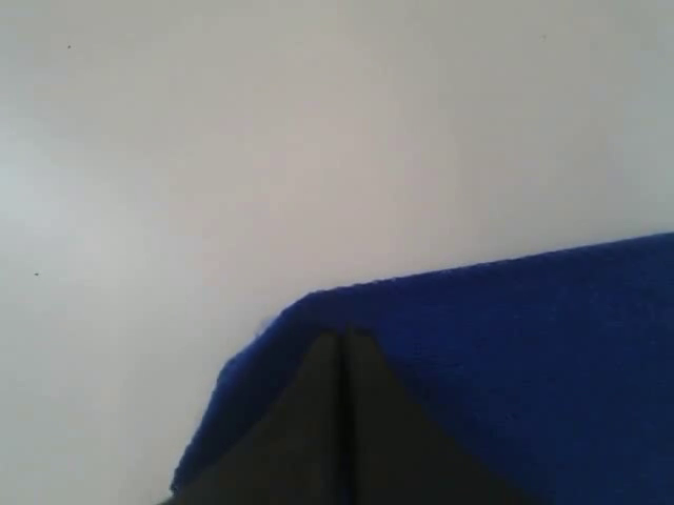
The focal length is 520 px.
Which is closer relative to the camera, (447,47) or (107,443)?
(107,443)

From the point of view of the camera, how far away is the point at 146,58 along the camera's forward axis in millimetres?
190

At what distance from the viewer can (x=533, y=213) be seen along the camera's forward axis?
0.480ft

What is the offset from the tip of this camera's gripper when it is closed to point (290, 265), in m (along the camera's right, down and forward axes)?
(-0.015, -0.021, 0.029)

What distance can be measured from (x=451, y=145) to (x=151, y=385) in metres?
0.110

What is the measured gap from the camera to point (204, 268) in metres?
0.152

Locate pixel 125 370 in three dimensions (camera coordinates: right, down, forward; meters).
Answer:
(-0.057, 0.039, 0.142)

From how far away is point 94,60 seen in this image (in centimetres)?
19.3

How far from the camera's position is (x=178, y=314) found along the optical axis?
0.147 metres

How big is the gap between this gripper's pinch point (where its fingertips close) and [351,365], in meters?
0.023

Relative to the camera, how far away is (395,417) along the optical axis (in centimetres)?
8.0

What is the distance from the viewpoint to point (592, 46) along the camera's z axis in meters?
0.166

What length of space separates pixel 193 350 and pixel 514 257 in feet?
0.297

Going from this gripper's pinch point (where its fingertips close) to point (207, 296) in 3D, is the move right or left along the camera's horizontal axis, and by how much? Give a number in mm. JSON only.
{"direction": "left", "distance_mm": 38}

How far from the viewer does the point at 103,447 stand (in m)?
0.134

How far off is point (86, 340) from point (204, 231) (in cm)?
4.4

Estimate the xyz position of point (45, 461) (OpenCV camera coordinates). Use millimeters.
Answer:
(-74, 60, 134)

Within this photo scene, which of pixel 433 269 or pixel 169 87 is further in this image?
pixel 169 87

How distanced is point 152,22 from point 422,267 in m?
0.139

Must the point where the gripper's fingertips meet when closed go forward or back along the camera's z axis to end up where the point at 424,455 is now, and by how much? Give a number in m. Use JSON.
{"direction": "back", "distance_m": 0.050}

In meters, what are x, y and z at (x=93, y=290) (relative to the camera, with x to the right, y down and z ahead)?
(-0.071, 0.018, 0.153)

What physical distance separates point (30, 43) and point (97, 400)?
14.2 cm

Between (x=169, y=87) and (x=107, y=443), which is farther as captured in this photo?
(x=169, y=87)

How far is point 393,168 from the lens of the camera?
0.158m

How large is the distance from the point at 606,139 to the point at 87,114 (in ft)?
0.552
